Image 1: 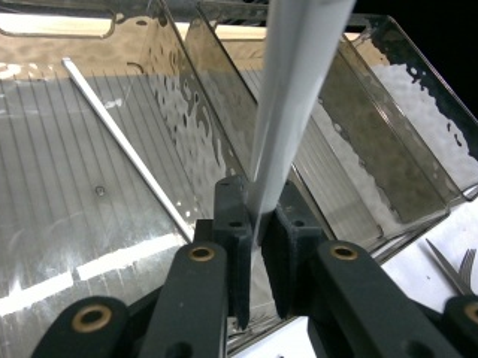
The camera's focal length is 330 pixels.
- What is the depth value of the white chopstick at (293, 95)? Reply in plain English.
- Measured from the camera, the white chopstick at (293, 95) is 5.3 cm away.
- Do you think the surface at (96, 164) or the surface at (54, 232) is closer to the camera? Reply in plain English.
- Comparing the surface at (96, 164) with the surface at (54, 232), the nearer to the camera is the surface at (54, 232).
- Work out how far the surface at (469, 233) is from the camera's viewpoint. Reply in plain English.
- The estimated depth of the surface at (469, 233) from the camera is 44.3 cm.
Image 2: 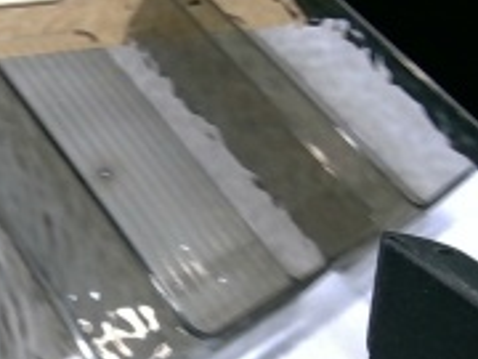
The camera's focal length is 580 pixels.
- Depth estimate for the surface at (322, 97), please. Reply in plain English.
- Judging by eye, the surface at (322, 97) is 54.9 cm from the camera.
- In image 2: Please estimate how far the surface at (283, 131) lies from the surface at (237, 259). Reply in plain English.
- The actual distance between the surface at (283, 131) and the surface at (237, 259) is close to 8.3 cm.
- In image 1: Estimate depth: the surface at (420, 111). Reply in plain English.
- Judging by eye, the surface at (420, 111) is 47.8 cm from the camera.
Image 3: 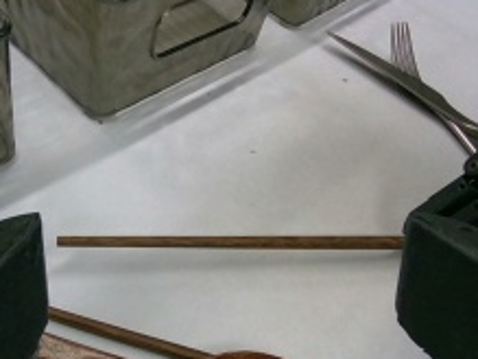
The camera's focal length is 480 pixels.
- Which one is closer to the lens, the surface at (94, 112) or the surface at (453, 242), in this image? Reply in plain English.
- In the depth comparison of the surface at (94, 112) and the surface at (453, 242), the closer one is the surface at (453, 242).
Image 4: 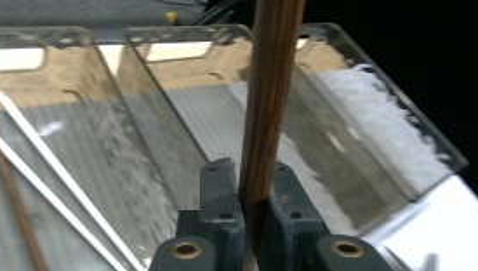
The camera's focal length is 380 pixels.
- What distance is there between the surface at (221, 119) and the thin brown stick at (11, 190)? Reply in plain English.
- The Euclidean distance from the surface at (221, 119) to the thin brown stick at (11, 190) measures 23.3 cm.
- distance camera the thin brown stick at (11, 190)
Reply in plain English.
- The estimated depth of the thin brown stick at (11, 190) from the camera is 27.5 cm.
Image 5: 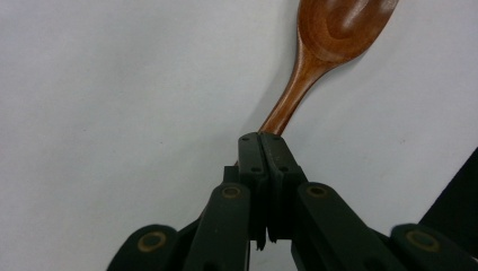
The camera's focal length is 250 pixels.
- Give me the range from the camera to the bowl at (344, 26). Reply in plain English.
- Along the camera's viewing axis, the bowl at (344, 26) is 11.4 cm out.
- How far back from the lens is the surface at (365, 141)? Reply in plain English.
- From where the picture was taken, the surface at (365, 141) is about 12.5 cm away.
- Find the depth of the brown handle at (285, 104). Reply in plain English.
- The brown handle at (285, 104) sits 11.8 cm from the camera.
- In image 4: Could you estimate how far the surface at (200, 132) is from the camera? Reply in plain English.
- The range from the camera to the surface at (200, 132) is 41.0 cm.
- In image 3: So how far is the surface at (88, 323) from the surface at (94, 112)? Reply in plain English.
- Between the surface at (88, 323) and the surface at (94, 112), the distance is 12.1 cm.
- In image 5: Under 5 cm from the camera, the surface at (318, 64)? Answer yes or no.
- no
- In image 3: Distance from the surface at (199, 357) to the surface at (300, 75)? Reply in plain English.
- The surface at (199, 357) lies at a distance from the surface at (300, 75) of about 22.1 cm.
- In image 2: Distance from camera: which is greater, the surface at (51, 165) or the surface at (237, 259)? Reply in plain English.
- Measured from the camera, the farther of the surface at (51, 165) and the surface at (237, 259) is the surface at (237, 259).
